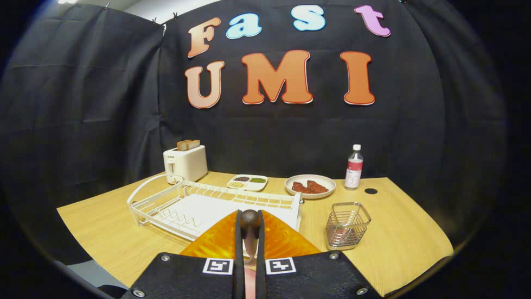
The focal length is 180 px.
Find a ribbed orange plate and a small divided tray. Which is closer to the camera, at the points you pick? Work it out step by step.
Ribbed orange plate: pixel (216, 242), depth: about 9.1 cm
Small divided tray: pixel (248, 182), depth: about 69.5 cm
Depths: 9.1 < 69.5
Answer: ribbed orange plate
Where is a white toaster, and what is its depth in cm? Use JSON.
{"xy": [185, 162], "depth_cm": 65.8}
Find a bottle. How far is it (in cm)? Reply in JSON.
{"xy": [354, 167], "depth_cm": 54.1}
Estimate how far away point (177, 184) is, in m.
0.506
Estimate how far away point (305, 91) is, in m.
0.772
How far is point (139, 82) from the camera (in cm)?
96.9
